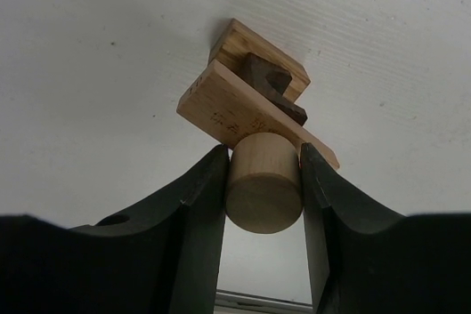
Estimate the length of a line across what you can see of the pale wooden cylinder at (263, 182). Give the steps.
True size: about 3.9 cm
Endpoints: (263, 132), (263, 233)
Size in pixels = 233 - 132 = 101 px
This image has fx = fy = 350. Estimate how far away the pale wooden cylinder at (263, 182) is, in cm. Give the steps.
Depth = focal length * true size / size in pixels = 350 * 3.9 / 101 = 13.5 cm
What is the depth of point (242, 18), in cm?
22.9
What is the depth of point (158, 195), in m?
0.09
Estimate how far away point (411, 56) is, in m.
0.26
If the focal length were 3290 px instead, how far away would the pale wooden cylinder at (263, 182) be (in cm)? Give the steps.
Depth = focal length * true size / size in pixels = 3290 * 3.9 / 101 = 127.0 cm
